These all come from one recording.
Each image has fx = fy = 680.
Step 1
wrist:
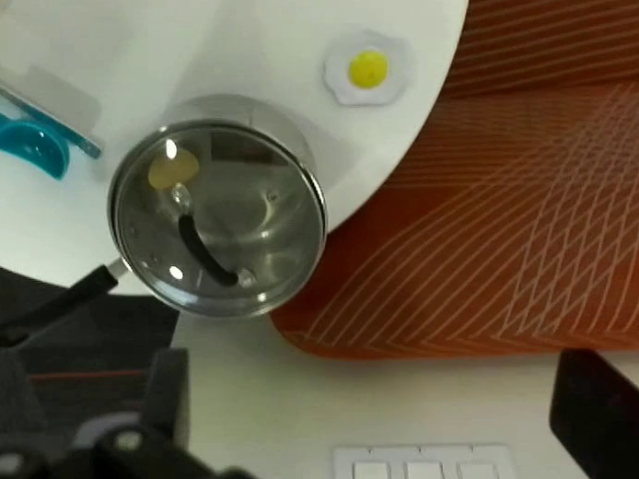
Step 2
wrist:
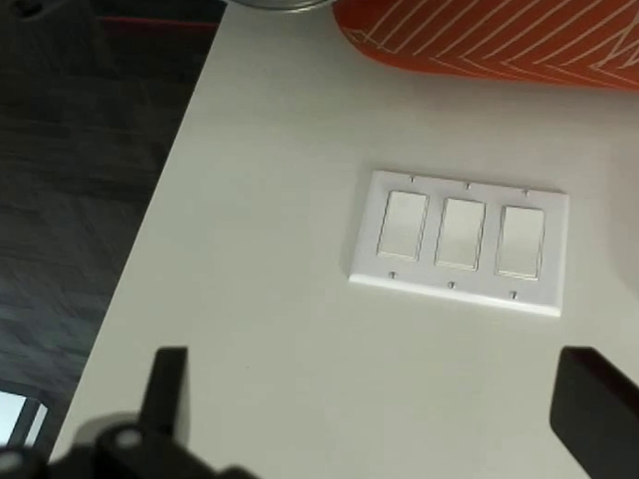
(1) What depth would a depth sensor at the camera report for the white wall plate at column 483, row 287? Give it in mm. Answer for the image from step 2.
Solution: 527
